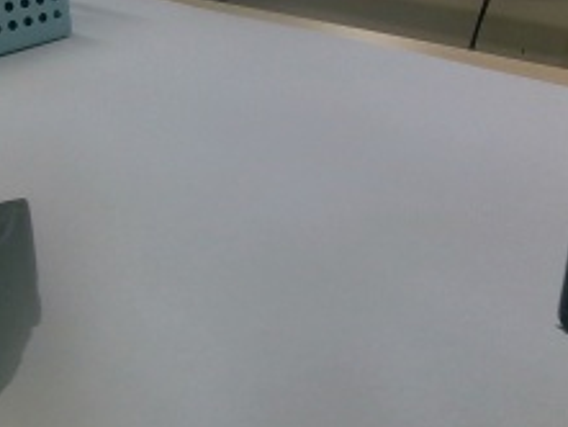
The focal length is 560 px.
What's the depth to the spot at (26, 271)?
=> 0.085 m.
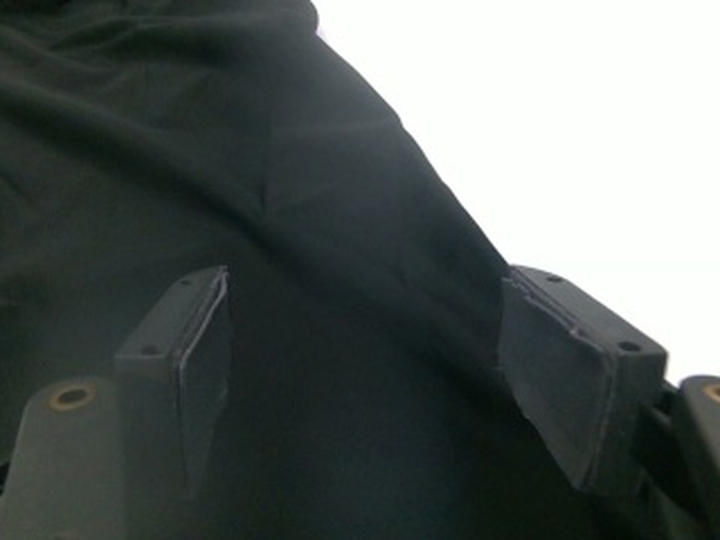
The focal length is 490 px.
What's the depth to the cloth at (217, 169)?
=> 0.187 m.
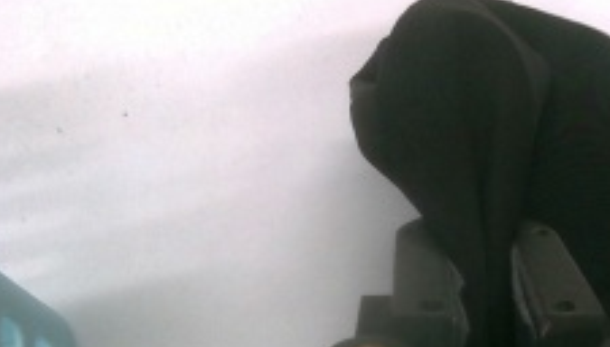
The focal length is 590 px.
What's the depth to the spot at (112, 79)?
=> 0.210 m.
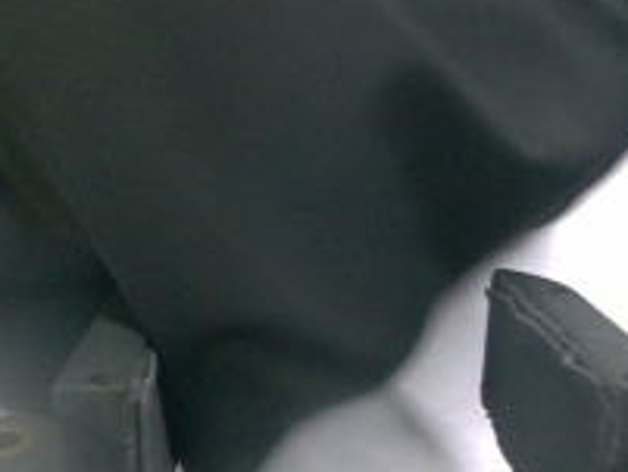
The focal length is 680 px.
What's the depth to the cloth at (242, 107)?
=> 0.079 m.
